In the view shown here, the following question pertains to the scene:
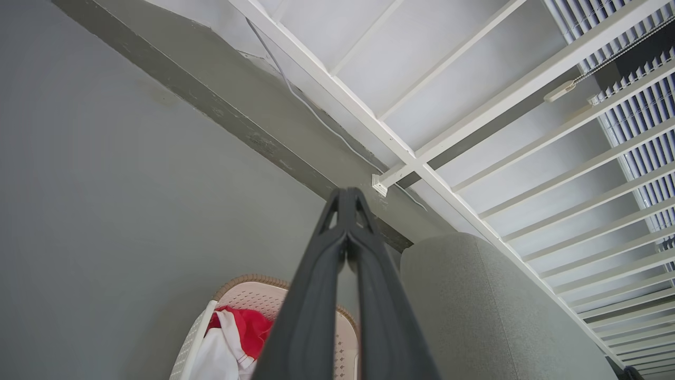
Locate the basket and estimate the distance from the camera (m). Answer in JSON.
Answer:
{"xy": [253, 295], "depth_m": 0.418}

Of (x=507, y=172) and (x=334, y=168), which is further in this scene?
(x=507, y=172)

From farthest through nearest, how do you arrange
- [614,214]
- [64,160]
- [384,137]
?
[614,214] > [384,137] > [64,160]

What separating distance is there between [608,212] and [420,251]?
2.866 ft

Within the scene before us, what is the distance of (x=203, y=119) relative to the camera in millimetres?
644

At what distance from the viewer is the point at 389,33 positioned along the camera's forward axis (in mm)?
824

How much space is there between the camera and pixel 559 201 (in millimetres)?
1007

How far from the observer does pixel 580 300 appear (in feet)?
3.932

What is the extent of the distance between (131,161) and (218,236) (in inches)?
8.36

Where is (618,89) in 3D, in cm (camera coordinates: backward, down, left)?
(-70.7, -27.0, -83.2)

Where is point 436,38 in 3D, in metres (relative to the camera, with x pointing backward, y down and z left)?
(-0.820, -0.461, -0.324)

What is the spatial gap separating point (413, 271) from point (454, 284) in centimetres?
11.9

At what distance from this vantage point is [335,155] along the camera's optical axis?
847 millimetres

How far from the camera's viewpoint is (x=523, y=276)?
2.093ft

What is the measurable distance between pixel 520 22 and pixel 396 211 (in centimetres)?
71.2

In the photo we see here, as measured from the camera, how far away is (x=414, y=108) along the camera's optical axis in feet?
3.213

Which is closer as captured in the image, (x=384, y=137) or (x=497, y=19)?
(x=497, y=19)

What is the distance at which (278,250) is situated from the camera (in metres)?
0.593
